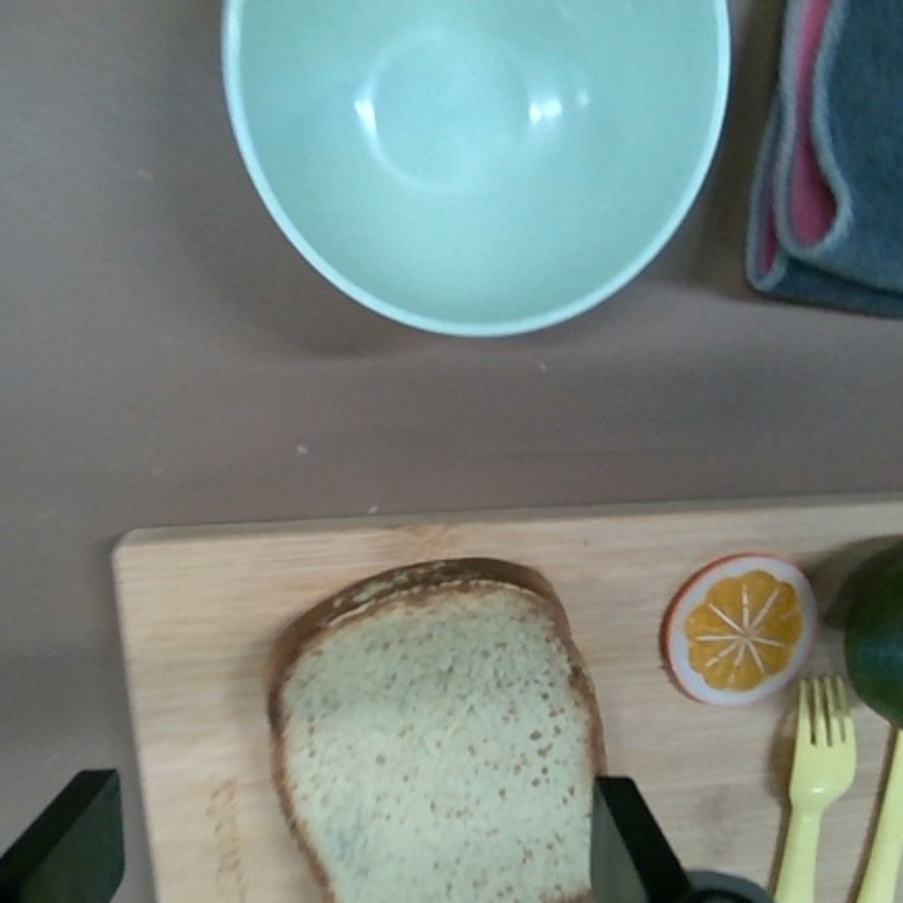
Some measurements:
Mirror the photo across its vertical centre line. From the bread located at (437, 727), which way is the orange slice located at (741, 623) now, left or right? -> left
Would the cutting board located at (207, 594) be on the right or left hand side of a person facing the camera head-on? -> right
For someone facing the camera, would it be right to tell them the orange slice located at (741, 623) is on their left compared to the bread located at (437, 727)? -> yes
